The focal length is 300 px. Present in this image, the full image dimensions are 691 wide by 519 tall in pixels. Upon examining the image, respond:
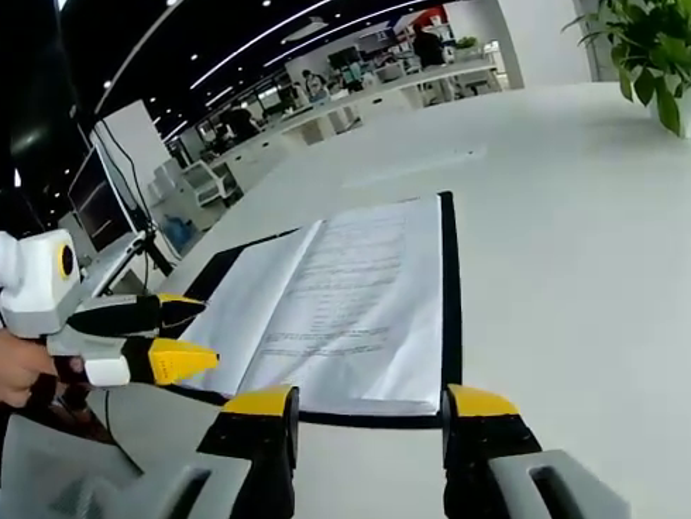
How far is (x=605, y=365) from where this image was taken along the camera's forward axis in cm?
13.2

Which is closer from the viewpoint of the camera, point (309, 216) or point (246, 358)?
point (246, 358)

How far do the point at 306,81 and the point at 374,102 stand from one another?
3850 millimetres

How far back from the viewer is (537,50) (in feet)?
5.458

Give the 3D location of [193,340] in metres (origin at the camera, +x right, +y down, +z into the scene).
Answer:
(-0.213, 0.112, 0.367)

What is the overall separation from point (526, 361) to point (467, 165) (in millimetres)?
364

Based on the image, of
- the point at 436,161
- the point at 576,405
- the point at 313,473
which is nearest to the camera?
the point at 576,405

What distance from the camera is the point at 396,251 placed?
32.2 cm

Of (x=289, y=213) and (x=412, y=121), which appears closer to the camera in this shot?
(x=289, y=213)

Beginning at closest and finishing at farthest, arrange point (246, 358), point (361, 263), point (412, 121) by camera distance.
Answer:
point (246, 358) → point (361, 263) → point (412, 121)

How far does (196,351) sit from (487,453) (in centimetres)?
18.8

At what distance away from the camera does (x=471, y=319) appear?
0.221 meters

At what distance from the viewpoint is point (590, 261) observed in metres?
0.200

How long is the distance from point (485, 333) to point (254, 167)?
2.857 meters

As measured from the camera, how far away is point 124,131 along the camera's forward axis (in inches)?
128.71

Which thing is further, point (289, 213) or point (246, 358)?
point (289, 213)

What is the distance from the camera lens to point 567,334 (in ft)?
0.547

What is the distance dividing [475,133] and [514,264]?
436mm

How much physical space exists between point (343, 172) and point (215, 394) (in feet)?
1.774

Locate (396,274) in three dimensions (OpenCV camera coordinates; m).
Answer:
(0.051, 0.015, 0.293)

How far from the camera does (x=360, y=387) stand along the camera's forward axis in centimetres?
20.2

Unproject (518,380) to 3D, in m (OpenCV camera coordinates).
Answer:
(0.114, 0.081, 0.163)

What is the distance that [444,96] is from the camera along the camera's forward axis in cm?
381.6
